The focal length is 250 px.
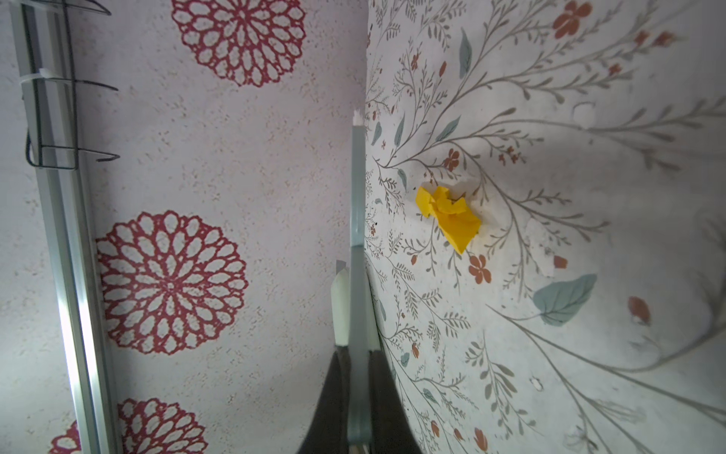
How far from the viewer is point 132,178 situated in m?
0.341

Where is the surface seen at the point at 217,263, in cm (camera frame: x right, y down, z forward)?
(-22.3, 6.2, 39.5)

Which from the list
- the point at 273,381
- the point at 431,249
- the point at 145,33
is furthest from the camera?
the point at 273,381

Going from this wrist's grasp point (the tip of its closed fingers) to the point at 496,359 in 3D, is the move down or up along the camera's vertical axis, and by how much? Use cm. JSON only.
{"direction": "down", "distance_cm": 2.9}

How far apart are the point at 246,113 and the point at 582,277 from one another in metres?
0.411

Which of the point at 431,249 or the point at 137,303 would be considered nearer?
the point at 431,249

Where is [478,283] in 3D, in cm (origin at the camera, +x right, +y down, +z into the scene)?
(7.8, 3.9, 16.8)

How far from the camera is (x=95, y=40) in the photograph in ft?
0.986

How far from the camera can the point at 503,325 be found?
149 millimetres

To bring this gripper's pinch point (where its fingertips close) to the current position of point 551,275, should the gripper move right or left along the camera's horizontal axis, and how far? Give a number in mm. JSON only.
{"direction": "right", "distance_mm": 94}

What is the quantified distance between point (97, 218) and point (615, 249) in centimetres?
50.8

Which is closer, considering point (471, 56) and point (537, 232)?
point (537, 232)

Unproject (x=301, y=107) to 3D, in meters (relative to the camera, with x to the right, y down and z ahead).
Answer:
(-0.093, -0.166, 0.397)

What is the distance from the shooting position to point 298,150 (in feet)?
1.334

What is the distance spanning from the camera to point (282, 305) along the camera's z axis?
44.2cm

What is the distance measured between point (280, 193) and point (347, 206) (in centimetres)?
11.5

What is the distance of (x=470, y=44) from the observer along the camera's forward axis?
17.1 centimetres

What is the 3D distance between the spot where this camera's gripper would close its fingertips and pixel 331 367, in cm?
1.7

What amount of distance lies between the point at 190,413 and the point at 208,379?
0.199 ft

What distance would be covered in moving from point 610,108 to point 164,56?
1.484 ft

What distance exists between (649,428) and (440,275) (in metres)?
0.123

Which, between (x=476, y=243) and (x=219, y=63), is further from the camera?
(x=219, y=63)

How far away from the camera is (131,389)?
38.5 centimetres

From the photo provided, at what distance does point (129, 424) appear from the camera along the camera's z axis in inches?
15.47

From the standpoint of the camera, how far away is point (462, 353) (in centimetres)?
18.3

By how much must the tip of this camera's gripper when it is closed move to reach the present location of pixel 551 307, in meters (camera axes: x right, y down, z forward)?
(0.094, -0.011, 0.029)

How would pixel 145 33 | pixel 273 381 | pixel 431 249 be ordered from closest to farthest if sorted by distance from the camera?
pixel 431 249 < pixel 145 33 < pixel 273 381
